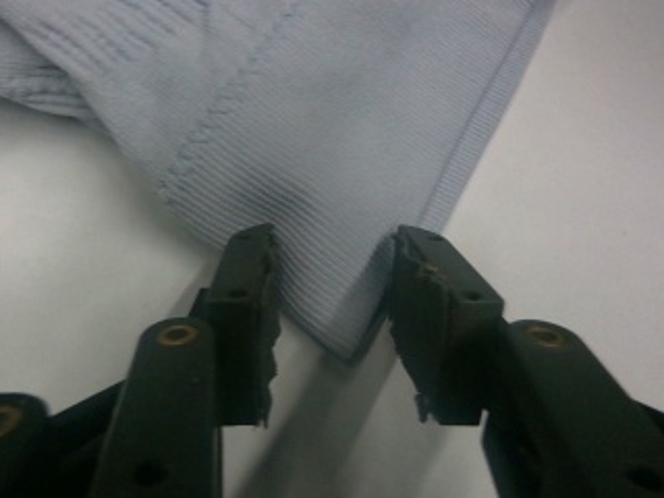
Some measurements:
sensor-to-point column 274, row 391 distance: 0.105 m
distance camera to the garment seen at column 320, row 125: 0.112 m
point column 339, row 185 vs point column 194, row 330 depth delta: 0.044 m
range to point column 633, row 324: 0.121 m
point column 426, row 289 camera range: 0.082 m
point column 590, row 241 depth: 0.127 m
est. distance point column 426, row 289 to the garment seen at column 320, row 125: 0.052 m
